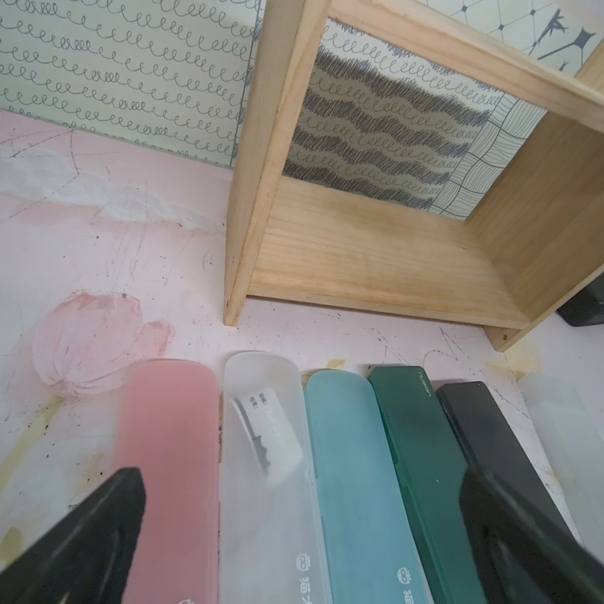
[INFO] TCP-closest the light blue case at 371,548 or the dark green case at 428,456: light blue case
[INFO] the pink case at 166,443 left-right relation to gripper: left
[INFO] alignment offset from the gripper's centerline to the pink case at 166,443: left: 10.4 cm / down: 12.4 cm
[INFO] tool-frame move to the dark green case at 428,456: right: 11.7 cm / down: 18.1 cm / forward: 15.5 cm
